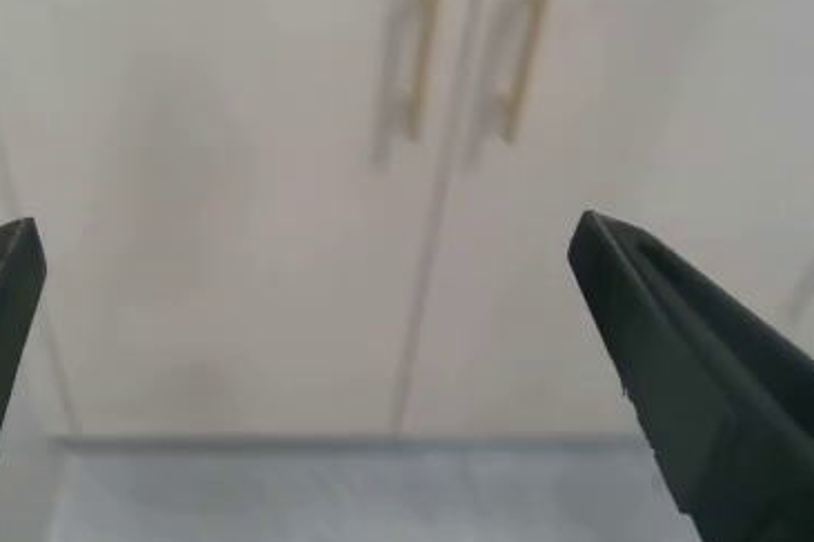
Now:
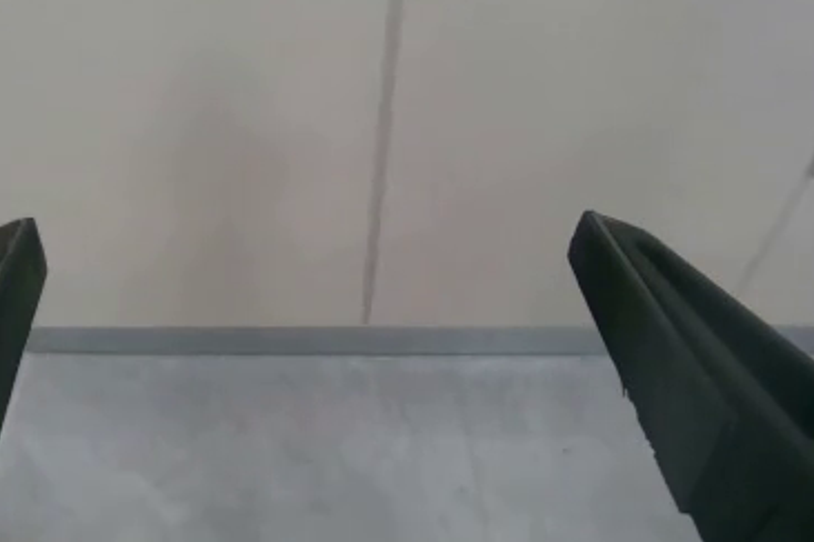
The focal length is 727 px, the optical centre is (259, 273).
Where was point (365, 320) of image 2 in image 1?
[398, 428]
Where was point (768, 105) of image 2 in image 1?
[753, 271]
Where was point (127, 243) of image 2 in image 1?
[183, 371]
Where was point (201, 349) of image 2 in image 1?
[235, 453]
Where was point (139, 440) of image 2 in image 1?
out of view
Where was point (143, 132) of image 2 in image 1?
[210, 284]
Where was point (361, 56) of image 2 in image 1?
[411, 230]
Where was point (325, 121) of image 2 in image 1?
[375, 278]
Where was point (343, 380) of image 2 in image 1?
[367, 482]
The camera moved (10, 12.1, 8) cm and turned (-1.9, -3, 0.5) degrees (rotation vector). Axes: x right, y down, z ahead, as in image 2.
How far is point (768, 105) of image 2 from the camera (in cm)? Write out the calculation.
In image 1: (753, 271)
Lens distortion: small
Without the rotation = (753, 271) rotated by (1.9, 3, -0.5) degrees = (811, 242)
Parallax in y = 242 − 105 = 137 px
Pixels from centre = 242 − 273 = -31 px
Depth = (focal length × move down − pixels from centre × move ahead) ÷ parallax = (727 × 12.1 − (-31) × 8) ÷ 137 = (8796.7 − (-248)) ÷ 137 = 9044.7 ÷ 137 = 66.0 cm
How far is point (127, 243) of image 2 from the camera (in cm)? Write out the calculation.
In image 1: (183, 371)
Lens distortion: small
Without the rotation = (183, 371) rotated by (1.9, 3, -0.5) degrees = (222, 347)
Parallax in y = 347 − 243 = 104 px
Pixels from centre = 347 − 273 = 74 px
Depth = (focal length × move down − pixels from centre × move ahead) ÷ parallax = (727 × 12.1 − 74 × 8) ÷ 104 = (8796.7 − 592) ÷ 104 = 8204.7 ÷ 104 = 78.9 cm
